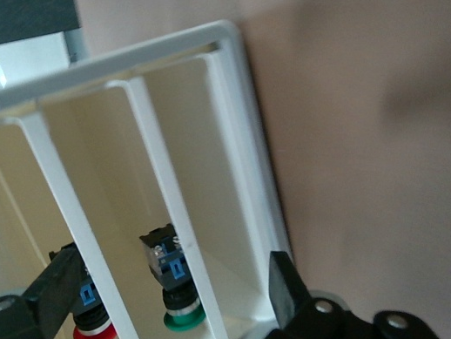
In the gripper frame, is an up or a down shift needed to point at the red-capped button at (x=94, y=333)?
Down.
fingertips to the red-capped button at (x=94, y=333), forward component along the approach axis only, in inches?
Roughly 5 inches.
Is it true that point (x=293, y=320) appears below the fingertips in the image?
Yes.
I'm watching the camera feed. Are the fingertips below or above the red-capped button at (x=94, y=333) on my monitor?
Above.
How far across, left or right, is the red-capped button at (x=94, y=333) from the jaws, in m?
0.08 metres left.
